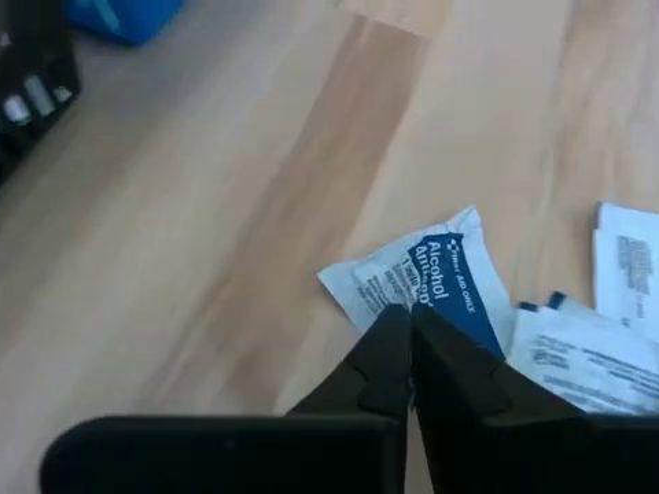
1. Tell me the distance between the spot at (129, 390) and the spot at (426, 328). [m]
0.068 metres
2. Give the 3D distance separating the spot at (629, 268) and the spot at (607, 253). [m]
0.007 metres
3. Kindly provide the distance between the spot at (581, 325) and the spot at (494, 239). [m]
0.032 metres
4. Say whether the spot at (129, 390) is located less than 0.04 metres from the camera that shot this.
Nope
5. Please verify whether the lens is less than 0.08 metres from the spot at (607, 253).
Nope
